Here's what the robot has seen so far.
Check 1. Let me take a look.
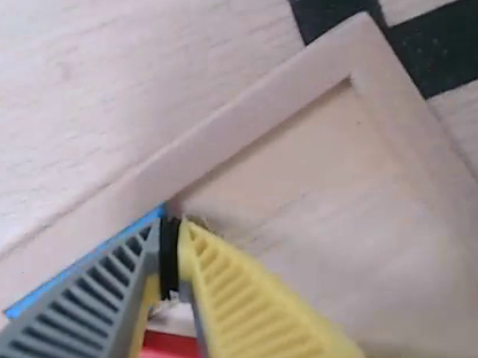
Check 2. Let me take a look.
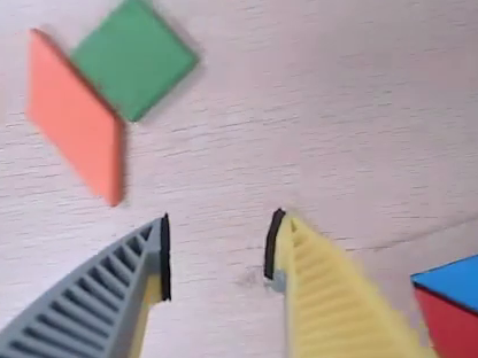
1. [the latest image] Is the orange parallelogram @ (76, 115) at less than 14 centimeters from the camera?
No
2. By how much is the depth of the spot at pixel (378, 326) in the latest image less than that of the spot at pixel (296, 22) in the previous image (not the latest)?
2.6 centimeters
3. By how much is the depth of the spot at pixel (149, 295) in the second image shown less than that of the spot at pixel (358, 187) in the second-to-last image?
2.1 centimeters
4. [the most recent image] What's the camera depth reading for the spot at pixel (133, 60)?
19.4 centimeters
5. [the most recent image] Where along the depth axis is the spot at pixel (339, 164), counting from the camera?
20.1 centimeters
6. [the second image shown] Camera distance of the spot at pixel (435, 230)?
20.4 centimeters
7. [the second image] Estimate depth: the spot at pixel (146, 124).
20.3 centimeters
